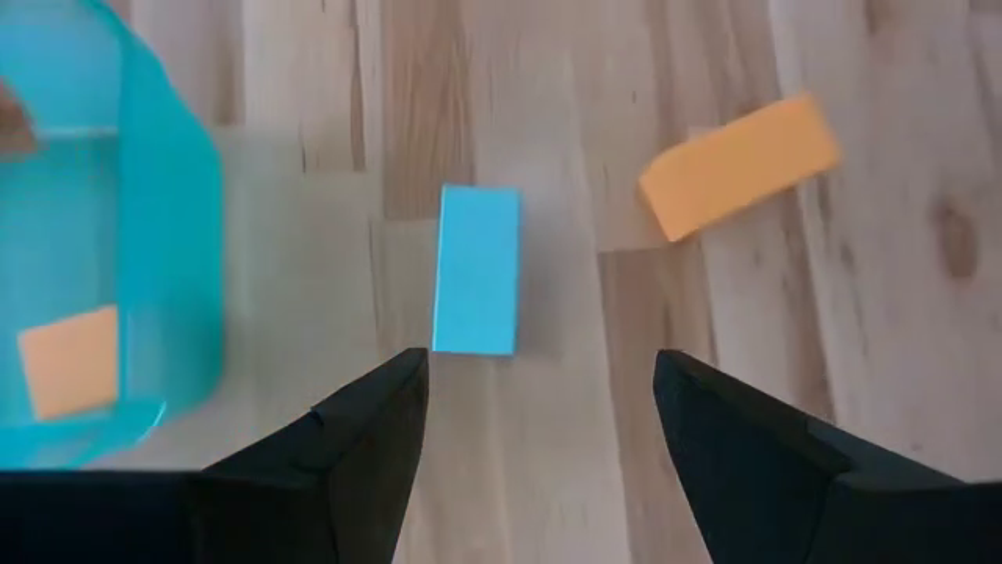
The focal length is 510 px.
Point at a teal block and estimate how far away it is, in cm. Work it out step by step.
Position in the image: (475, 329)
Edges: (473, 352), (482, 188)
Apparent size = √((482 - 473)² + (352 - 188)²) = 164 px
Actual size ≈ 6.0 cm
Distance from the camera = focal length · actual size / apparent size = 510 · 6.0 / 164 = 18.7 cm
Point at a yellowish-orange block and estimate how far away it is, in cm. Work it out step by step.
Position in the image: (753, 157)
Edges: (721, 128), (755, 201)
Apparent size = √((755 - 721)² + (201 - 128)²) = 81 px
Actual size ≈ 2.8 cm
Distance from the camera = focal length · actual size / apparent size = 510 · 2.8 / 81 = 17.6 cm
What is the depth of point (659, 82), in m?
0.212
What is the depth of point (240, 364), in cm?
18.9
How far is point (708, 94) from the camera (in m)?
0.213
